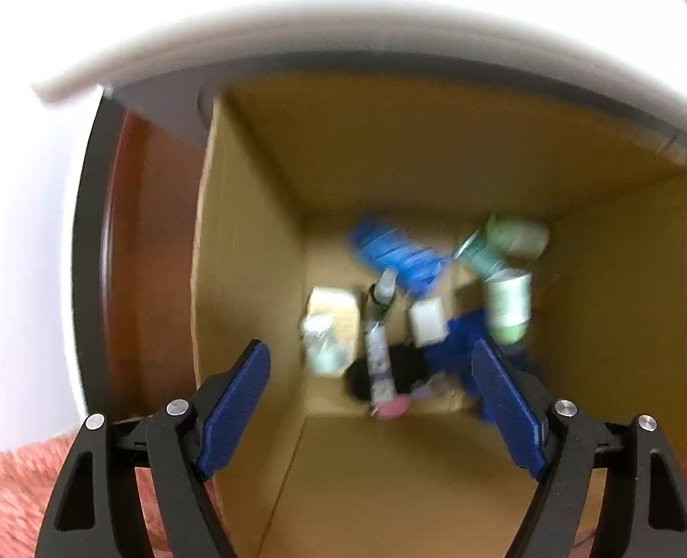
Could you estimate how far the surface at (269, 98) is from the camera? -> ~0.144 m
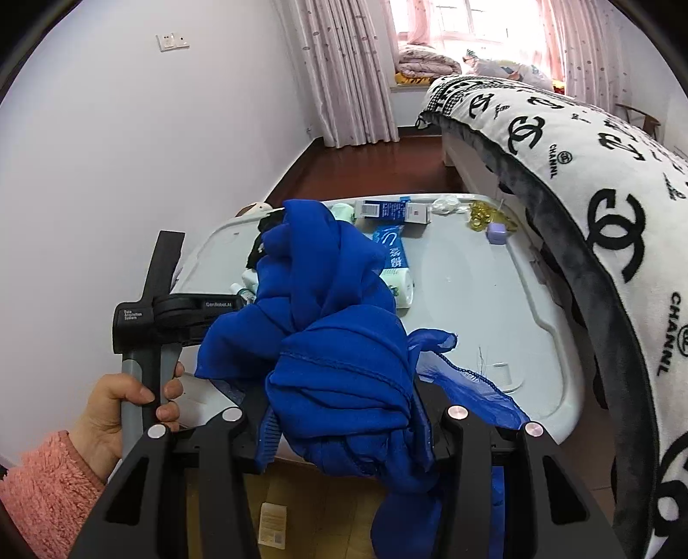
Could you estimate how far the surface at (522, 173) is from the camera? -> ~0.331 m
